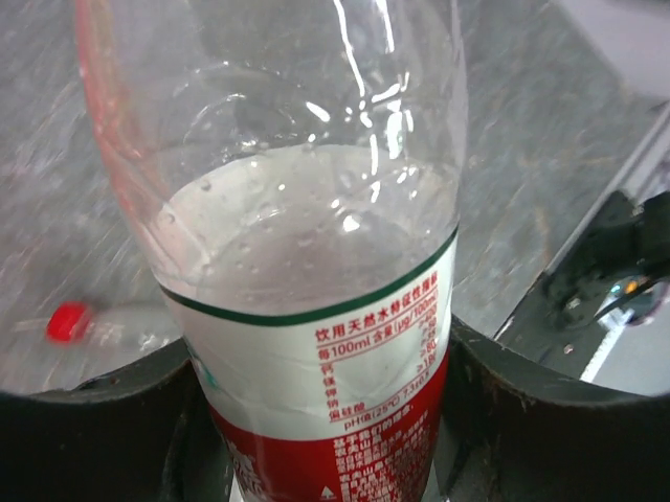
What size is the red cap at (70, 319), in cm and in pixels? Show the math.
Physical span ~ 3.1 cm
Edge pixels: (60, 341), (78, 303)
Span in the image = sqrt((78 - 60)**2 + (341 - 303)**2) = 42 px
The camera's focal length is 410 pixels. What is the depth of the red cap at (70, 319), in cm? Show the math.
Distance = focal length * physical span / span in the image = 410 * 3.1 / 42 = 30.3 cm
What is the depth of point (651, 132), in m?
0.59
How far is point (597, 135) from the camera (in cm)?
55.9
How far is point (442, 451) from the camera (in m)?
0.11
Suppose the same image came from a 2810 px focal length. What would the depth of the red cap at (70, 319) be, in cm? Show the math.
Distance = focal length * physical span / span in the image = 2810 * 3.1 / 42 = 207.4 cm
